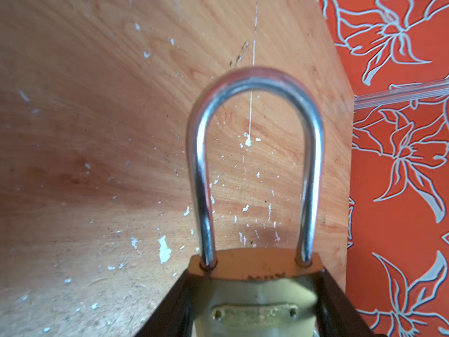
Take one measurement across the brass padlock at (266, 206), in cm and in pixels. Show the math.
Physical size ≈ 4.6 cm
Edges: (194, 207), (317, 206)
Size in the image = √((317 − 194)² + (207 − 206)²) = 123 px
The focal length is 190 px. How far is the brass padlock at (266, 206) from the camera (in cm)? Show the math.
Distance = focal length × physical size / size in the image = 190 × 4.6 / 123 = 7.1 cm
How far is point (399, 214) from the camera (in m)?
0.632
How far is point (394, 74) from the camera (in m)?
0.638
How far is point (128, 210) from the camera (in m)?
0.137
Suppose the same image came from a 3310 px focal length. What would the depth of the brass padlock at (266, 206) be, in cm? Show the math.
Distance = focal length × physical size / size in the image = 3310 × 4.6 / 123 = 123.8 cm
